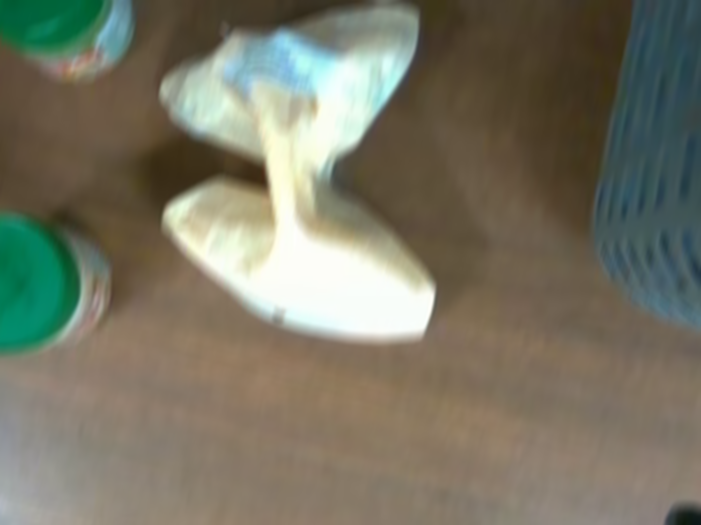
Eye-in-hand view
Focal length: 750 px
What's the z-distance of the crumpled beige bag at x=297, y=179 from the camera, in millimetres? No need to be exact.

360 millimeters

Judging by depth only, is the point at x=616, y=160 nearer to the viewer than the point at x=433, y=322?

yes

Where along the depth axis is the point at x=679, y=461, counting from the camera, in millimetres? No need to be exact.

427 millimeters

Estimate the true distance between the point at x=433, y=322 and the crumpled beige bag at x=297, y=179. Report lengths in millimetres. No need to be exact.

122 millimeters

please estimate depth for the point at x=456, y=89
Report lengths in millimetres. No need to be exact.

433 millimeters

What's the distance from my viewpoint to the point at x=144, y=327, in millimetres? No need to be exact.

422 millimeters

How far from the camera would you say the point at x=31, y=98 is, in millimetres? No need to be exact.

426 millimeters

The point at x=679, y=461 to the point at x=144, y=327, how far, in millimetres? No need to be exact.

305 millimeters

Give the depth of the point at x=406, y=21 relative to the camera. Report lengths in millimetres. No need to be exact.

404 millimeters

